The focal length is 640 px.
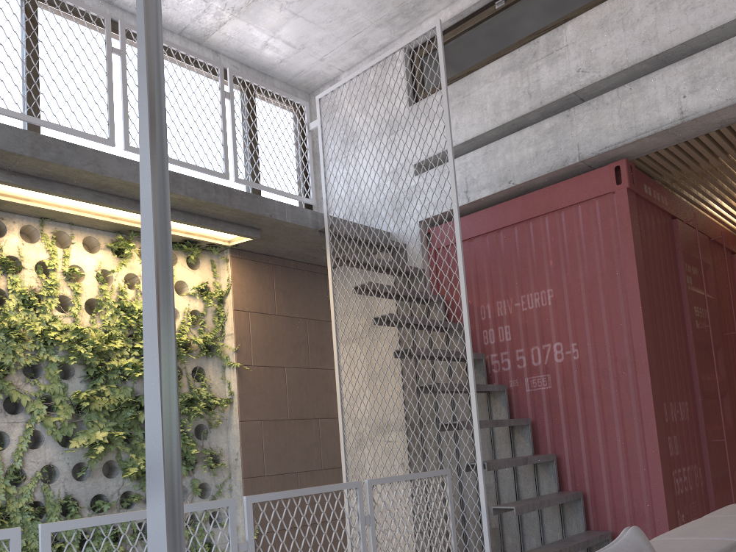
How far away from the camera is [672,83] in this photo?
4759 mm

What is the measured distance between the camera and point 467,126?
596cm

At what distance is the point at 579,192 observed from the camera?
5.22 metres

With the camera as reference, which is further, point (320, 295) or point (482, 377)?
point (320, 295)

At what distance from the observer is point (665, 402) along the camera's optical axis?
15.8ft

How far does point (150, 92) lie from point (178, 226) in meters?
3.55

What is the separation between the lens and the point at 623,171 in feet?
16.4

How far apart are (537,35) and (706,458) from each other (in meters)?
3.77

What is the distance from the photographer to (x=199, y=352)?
5.67 meters

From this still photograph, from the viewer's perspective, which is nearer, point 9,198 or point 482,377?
point 9,198

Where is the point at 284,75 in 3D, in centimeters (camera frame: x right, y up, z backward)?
(-87, 208, -717)

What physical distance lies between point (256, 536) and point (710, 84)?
193 inches

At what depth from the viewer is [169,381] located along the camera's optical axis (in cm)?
175

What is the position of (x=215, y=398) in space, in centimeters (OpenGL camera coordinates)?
(-135, -108, -563)

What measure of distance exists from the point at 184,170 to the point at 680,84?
13.4 feet

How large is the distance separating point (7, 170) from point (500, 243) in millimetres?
3734

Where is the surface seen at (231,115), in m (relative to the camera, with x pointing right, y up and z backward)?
(-1.07, 1.24, -5.28)

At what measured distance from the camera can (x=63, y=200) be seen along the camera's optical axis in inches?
184

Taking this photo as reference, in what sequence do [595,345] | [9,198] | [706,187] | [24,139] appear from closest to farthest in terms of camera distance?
[24,139], [9,198], [595,345], [706,187]

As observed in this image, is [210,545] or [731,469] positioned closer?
[210,545]

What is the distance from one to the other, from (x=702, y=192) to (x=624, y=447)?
2.70 metres

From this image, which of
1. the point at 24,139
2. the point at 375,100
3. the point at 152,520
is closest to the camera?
the point at 152,520

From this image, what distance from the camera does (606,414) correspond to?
4787 millimetres
